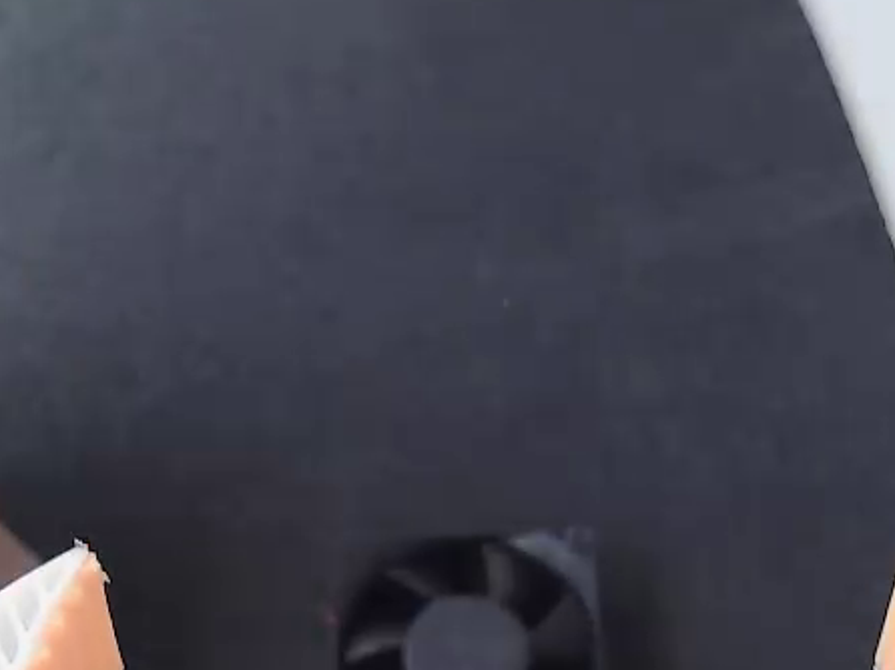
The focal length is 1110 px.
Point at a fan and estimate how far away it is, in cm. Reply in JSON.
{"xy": [468, 652], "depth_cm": 38.0}
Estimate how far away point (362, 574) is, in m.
0.40
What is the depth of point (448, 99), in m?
0.55
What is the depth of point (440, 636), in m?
0.38
